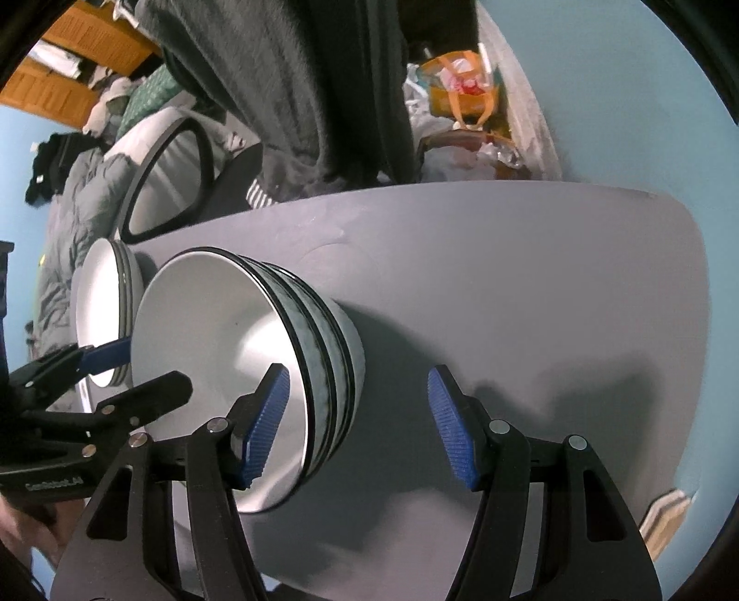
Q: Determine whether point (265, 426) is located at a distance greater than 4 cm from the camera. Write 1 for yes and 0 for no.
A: 1
